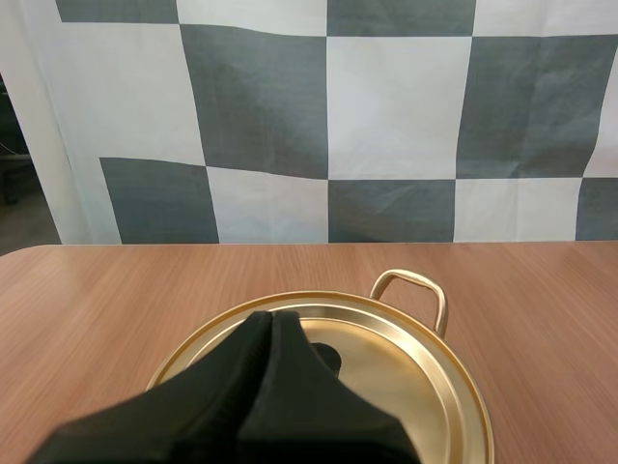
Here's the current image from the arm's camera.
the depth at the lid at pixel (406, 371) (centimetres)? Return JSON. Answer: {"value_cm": 21.7}
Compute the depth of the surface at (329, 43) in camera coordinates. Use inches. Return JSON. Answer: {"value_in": 16.0}
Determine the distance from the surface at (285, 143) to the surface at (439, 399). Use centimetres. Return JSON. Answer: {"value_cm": 32.7}
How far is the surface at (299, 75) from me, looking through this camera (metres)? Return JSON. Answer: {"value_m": 0.417}
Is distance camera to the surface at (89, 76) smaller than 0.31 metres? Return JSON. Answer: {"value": false}
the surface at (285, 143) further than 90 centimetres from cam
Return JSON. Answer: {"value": false}
